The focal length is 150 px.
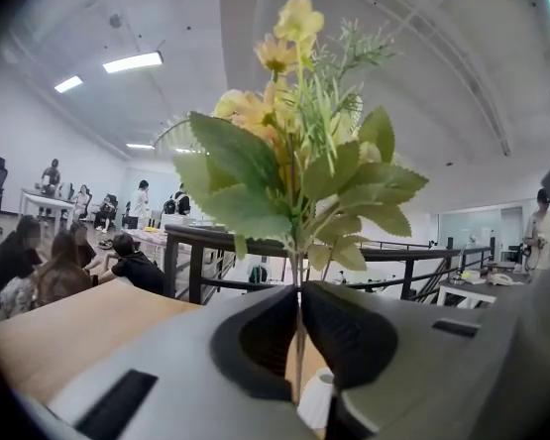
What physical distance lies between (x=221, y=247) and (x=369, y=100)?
326.9 centimetres

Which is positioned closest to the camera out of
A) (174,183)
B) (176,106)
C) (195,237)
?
(195,237)

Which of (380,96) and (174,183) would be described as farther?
(174,183)

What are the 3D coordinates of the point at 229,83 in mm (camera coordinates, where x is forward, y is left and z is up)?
(1011, 428, 1166)

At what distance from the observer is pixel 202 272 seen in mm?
713

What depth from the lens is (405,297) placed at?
0.860 meters

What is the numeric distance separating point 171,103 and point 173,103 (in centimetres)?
6.1

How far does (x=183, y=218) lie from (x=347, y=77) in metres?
3.121

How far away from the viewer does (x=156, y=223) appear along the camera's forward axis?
451.0 cm

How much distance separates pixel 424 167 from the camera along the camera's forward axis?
3.495 m

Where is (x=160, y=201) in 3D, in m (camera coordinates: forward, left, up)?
(4.830, 4.174, 0.619)

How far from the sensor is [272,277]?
607.7 centimetres

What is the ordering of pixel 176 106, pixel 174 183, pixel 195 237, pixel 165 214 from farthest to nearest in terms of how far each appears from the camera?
pixel 174 183 > pixel 176 106 > pixel 165 214 > pixel 195 237

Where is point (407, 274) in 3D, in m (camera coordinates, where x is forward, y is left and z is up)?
(0.880, -1.018, -0.440)

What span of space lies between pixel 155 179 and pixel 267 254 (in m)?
6.291

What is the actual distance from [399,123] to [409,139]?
0.727 meters

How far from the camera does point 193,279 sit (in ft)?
2.264

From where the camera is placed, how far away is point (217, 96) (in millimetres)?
2709

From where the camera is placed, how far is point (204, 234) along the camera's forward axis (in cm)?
70.3

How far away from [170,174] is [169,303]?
5991mm

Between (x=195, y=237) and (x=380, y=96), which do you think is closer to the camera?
(x=195, y=237)

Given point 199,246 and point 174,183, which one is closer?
point 199,246

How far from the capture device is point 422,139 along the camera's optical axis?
92.72 inches
